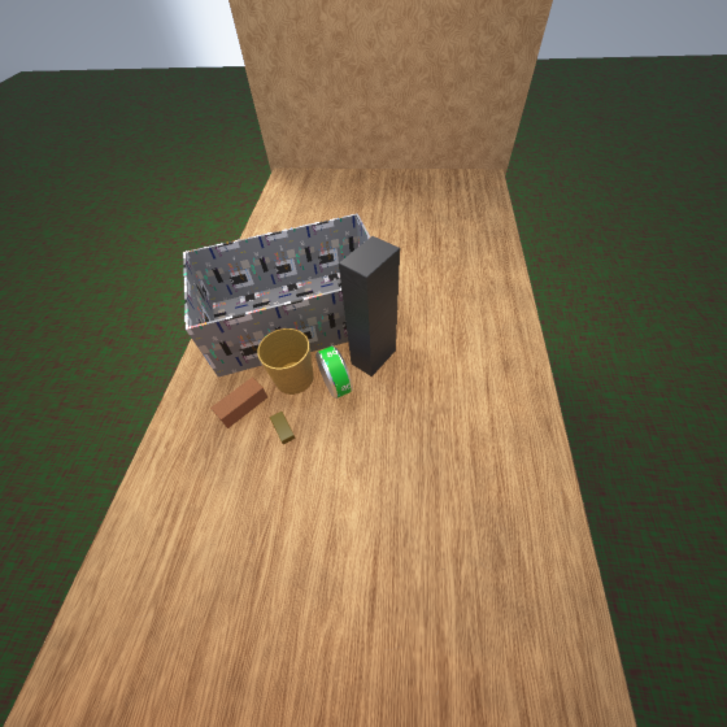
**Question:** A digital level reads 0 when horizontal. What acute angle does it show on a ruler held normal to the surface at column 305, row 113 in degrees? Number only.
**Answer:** 0

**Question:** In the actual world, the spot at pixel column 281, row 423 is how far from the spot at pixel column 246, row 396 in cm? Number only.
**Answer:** 7.6

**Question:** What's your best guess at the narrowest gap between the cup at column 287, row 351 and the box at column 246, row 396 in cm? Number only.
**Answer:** 2.0

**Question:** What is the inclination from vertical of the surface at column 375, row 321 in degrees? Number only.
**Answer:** 0

